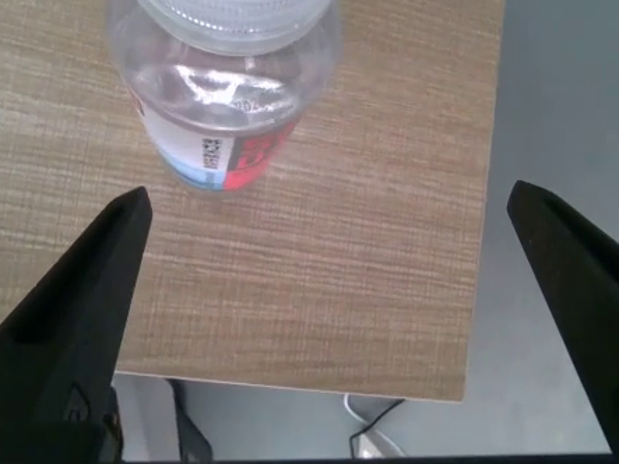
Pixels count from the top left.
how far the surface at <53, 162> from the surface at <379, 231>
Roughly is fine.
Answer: Roughly 7 in
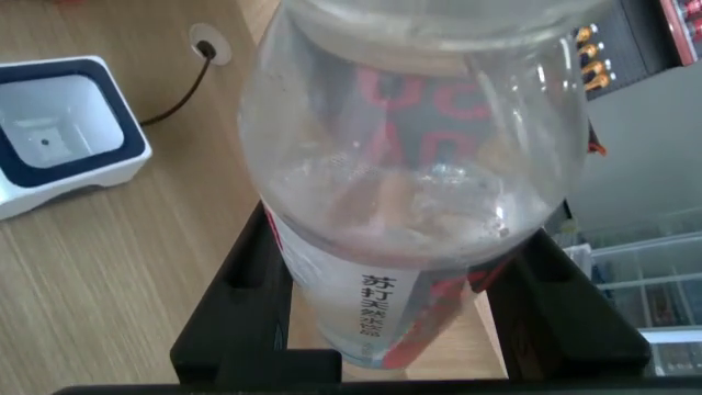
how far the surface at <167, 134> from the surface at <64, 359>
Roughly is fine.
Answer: Roughly 9 in
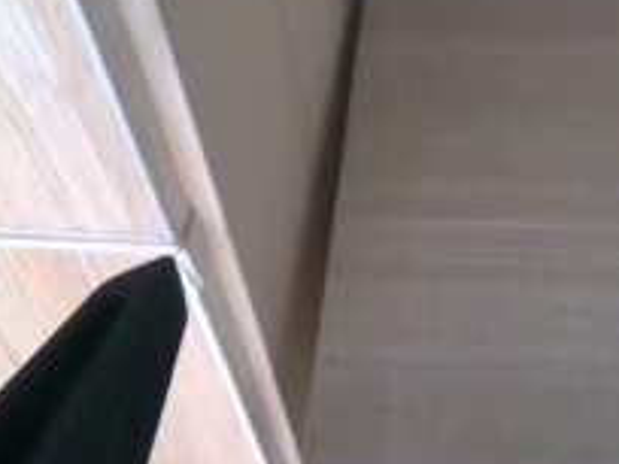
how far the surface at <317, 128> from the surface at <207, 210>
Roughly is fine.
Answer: Roughly 7 in
